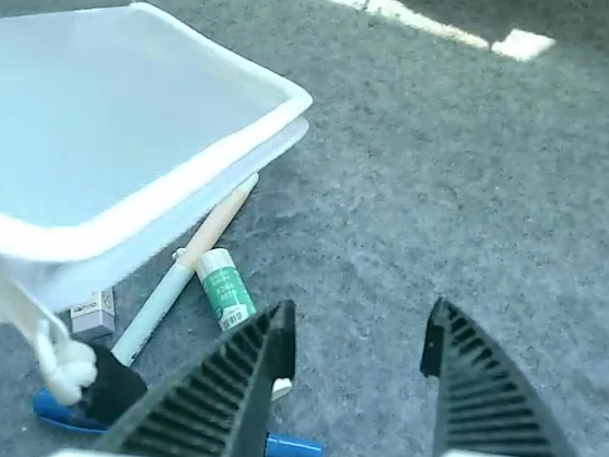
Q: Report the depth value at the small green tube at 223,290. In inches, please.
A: 9.9in
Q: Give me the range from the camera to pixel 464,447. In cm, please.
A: 7.9cm
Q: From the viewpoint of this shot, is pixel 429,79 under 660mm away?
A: yes
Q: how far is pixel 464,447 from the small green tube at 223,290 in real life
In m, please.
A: 0.184m
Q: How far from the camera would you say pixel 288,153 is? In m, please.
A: 0.307m
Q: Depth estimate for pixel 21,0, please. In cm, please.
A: 38.9cm
